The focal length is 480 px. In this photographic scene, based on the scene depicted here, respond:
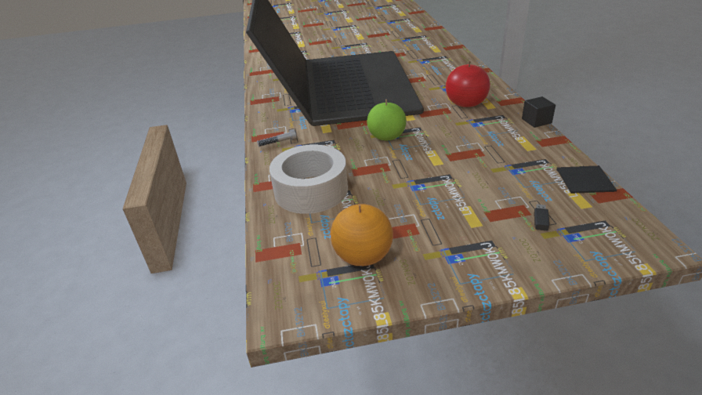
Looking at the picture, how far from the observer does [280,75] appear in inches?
32.85

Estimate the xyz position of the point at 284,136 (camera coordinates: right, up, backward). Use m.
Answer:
(-0.118, 0.107, -0.850)

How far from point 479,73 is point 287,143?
37.0 cm

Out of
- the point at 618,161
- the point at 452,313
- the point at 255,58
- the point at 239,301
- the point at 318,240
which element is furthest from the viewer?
the point at 618,161

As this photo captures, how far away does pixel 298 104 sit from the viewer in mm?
870

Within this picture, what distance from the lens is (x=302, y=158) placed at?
74.3 centimetres

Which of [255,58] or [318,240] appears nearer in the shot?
[318,240]

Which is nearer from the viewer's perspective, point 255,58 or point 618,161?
point 255,58

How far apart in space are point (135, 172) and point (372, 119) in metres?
1.390

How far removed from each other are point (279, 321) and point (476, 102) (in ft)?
1.861

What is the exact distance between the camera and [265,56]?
81.2cm

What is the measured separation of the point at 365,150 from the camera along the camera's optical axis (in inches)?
32.22

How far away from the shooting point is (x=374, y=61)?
1.109m

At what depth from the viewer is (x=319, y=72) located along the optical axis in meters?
1.074

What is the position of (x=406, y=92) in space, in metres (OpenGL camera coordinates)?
(0.111, 0.211, -0.966)

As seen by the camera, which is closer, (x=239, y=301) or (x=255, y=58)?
(x=255, y=58)

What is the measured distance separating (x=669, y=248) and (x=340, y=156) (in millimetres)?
442

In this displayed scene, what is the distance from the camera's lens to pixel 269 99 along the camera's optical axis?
100.7 centimetres

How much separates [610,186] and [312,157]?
43.6cm

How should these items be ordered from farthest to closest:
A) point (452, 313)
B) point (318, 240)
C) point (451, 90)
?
point (451, 90), point (318, 240), point (452, 313)

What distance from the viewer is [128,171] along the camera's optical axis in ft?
8.319

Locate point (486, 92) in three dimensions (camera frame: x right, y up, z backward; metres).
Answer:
(0.250, 0.193, -0.889)

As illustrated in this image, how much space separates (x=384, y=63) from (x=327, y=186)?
1.724 ft
